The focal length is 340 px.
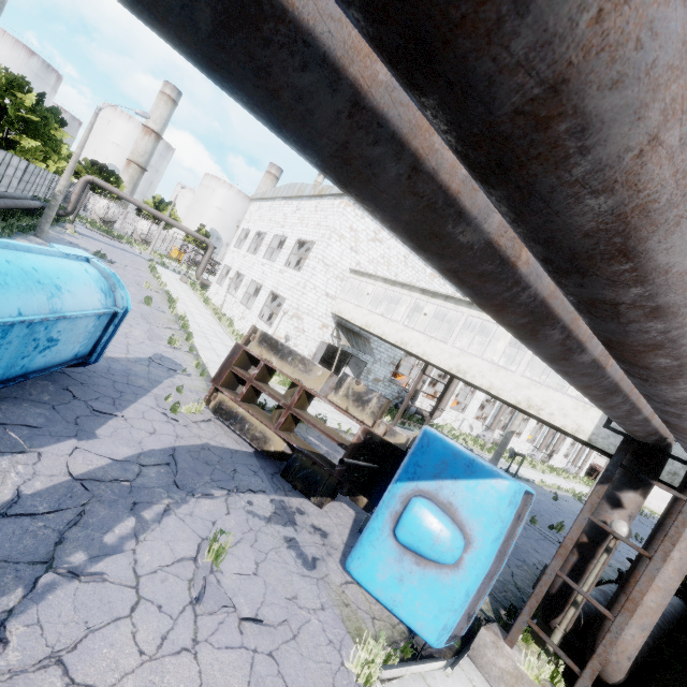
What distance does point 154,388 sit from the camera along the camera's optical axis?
9961 mm

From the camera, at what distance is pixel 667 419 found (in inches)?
117

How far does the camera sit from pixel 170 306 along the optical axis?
2098 cm

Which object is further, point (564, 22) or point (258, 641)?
point (258, 641)

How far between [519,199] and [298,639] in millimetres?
6100

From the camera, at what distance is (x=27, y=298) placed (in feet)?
17.7

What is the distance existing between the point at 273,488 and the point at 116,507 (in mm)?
3482

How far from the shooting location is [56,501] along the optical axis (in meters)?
4.90

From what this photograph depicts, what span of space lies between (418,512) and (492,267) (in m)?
4.59

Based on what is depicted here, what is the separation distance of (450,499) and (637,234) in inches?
213

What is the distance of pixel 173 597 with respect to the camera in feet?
14.8

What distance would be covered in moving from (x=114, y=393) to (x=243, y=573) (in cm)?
576

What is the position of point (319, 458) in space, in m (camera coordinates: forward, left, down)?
(8.70, 0.61, 2.92)

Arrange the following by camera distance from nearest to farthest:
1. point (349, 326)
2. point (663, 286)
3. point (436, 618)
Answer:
point (663, 286) < point (436, 618) < point (349, 326)

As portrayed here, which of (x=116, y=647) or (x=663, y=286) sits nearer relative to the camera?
(x=663, y=286)

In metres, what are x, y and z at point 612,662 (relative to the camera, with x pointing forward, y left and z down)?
(5.70, -4.46, 5.29)

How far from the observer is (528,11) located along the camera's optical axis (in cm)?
61

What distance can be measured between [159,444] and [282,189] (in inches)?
1020

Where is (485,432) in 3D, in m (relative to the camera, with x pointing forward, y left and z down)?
(35.62, -14.75, 9.18)

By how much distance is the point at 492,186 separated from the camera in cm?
105

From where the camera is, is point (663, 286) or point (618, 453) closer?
point (663, 286)

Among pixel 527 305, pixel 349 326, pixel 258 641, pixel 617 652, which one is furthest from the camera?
pixel 349 326

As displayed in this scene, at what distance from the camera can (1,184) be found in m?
28.8
